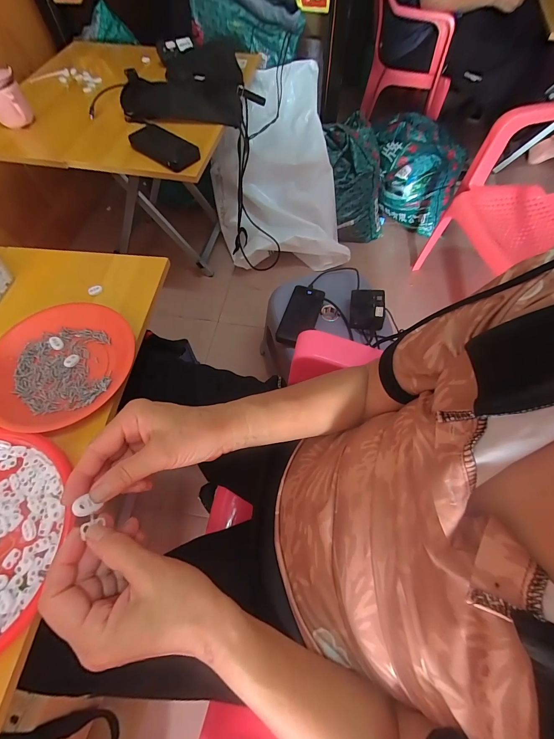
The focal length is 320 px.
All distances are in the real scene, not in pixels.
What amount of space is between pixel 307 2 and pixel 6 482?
1.198 meters

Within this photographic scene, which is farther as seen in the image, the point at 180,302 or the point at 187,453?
the point at 180,302

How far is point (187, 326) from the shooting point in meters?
1.049

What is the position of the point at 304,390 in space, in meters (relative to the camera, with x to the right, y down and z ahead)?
(0.031, 0.023, 0.361)

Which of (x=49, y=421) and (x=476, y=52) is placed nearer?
(x=49, y=421)

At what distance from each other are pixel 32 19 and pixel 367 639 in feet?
5.237

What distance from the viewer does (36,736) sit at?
47.4cm

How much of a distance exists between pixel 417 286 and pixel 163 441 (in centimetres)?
116.6

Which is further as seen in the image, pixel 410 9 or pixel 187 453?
pixel 410 9

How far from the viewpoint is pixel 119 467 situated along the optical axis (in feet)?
0.837

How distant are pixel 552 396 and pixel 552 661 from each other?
0.447ft

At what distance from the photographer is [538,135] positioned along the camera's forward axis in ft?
3.719

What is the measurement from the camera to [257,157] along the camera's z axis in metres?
0.938

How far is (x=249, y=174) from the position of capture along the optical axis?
976 millimetres

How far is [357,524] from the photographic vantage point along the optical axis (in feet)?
0.960

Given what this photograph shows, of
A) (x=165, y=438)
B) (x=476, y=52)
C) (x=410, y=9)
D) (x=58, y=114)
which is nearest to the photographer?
(x=165, y=438)

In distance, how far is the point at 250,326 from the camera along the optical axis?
1.066 meters

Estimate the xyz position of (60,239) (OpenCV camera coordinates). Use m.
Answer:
(-0.697, -0.417, 1.024)

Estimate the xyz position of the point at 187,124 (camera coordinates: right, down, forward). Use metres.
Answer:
(-0.200, -0.549, 0.716)

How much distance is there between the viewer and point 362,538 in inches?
11.16

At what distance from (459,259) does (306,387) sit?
1.080 metres

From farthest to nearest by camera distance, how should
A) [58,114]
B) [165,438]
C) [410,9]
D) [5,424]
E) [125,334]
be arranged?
[410,9], [58,114], [125,334], [5,424], [165,438]

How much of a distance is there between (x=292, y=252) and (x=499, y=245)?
0.617m
